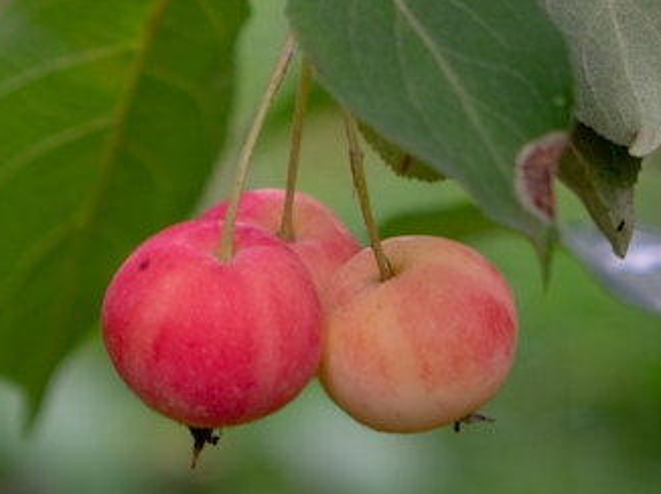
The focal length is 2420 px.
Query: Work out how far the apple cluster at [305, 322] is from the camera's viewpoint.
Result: Looks like 34.6 centimeters.
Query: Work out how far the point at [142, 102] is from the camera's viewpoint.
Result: Looks like 51.1 centimeters.
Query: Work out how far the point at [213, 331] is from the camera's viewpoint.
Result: Looks like 34.2 centimeters.
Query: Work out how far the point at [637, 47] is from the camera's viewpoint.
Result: Looks like 34.6 centimeters.
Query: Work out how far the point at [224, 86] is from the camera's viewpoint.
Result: Looks like 51.0 centimeters.
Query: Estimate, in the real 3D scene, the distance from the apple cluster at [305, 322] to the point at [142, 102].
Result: They're about 16.8 centimeters apart.
